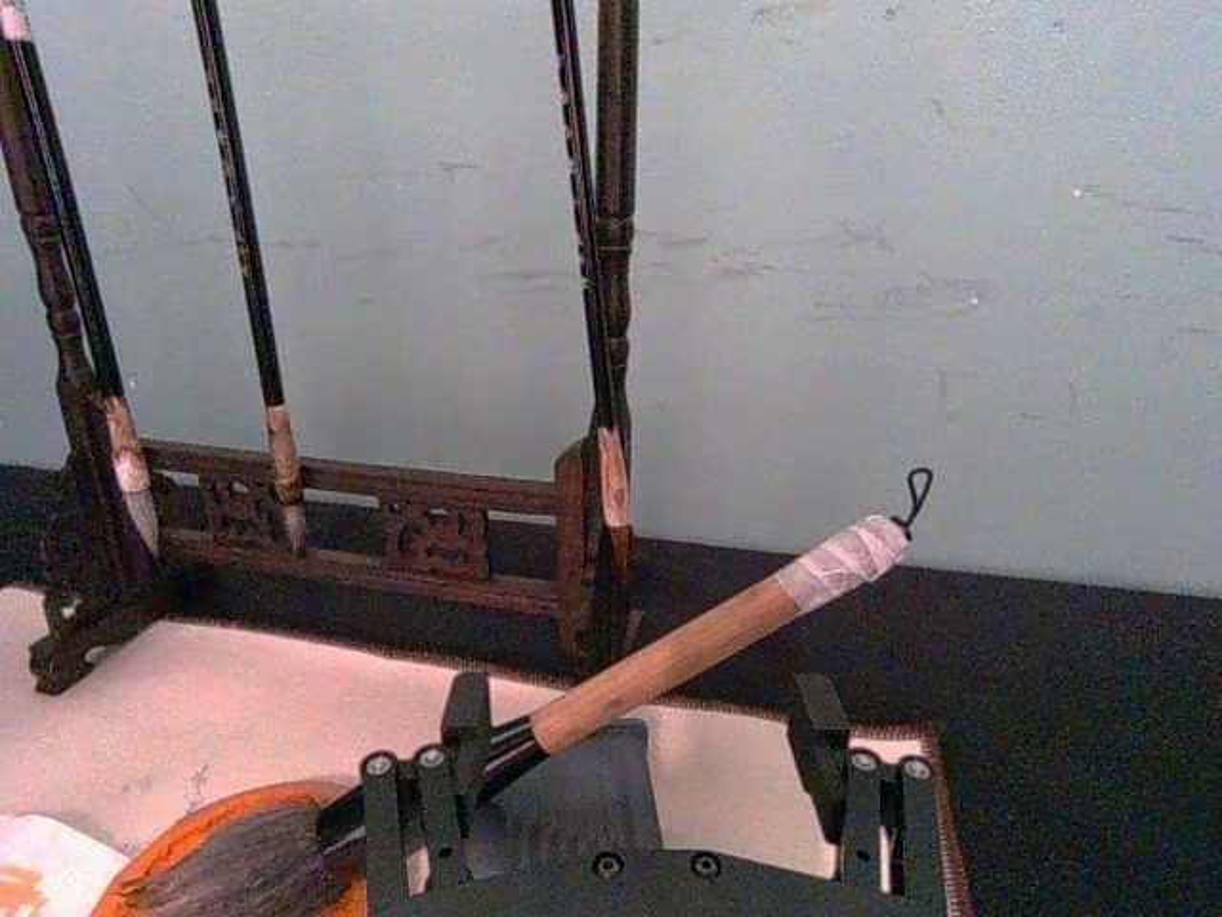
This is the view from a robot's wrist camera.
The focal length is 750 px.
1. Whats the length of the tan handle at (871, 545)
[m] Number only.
0.12
